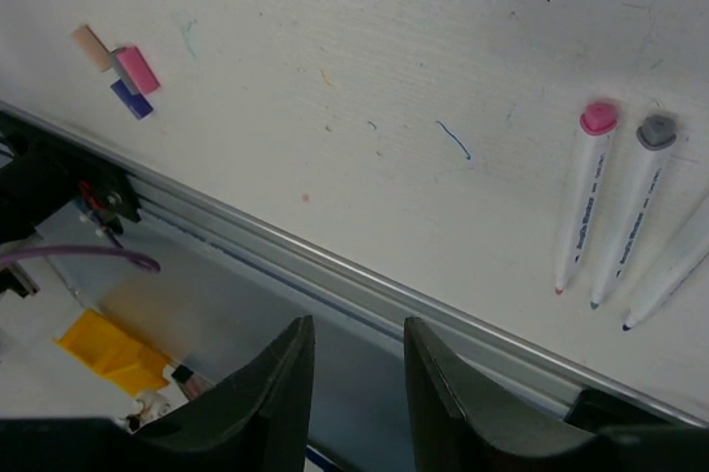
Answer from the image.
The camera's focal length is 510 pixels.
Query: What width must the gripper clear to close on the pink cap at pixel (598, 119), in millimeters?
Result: 12 millimeters
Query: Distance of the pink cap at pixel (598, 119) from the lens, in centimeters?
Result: 18.3 centimeters
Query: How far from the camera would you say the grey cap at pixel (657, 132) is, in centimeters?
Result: 17.4 centimeters
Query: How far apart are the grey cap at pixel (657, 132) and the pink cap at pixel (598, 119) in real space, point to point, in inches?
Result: 0.8 inches
